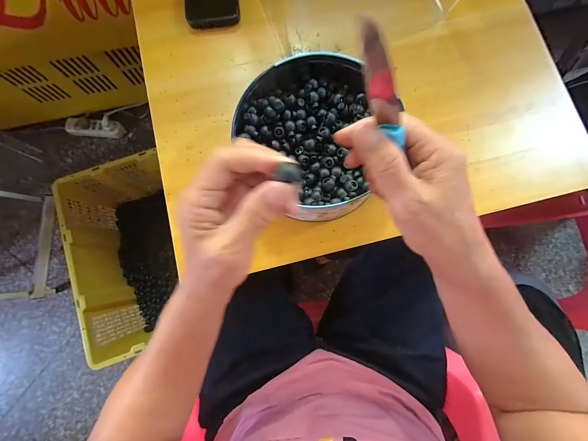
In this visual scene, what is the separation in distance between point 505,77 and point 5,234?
131.9cm

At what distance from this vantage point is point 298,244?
0.336 metres

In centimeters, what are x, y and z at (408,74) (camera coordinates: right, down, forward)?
(16.9, -21.7, 37.6)

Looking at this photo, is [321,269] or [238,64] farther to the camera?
[321,269]

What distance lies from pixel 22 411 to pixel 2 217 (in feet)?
1.951

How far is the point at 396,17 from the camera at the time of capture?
401 millimetres

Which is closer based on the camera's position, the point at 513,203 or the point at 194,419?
the point at 513,203

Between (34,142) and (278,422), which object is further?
(34,142)

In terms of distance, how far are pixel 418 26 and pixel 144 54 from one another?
1.372 feet

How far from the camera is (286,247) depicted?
1.099 ft

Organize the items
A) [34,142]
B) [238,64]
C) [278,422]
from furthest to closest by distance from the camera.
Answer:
[34,142]
[238,64]
[278,422]

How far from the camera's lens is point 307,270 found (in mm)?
846

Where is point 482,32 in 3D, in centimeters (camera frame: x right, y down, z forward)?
(28.0, -28.0, 37.6)

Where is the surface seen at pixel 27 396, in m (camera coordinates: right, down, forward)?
(-0.805, 0.533, 0.765)

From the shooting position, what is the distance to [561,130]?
36.1 centimetres

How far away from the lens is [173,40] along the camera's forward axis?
376mm

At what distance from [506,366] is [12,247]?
1.247 meters

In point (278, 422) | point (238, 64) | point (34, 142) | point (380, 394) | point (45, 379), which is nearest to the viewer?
point (278, 422)

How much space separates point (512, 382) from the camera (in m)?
0.240

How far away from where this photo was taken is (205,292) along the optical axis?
0.633 ft

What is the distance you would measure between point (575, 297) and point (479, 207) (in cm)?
62.6

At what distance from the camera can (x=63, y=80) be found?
2.455 ft

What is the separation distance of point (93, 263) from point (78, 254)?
4.9cm
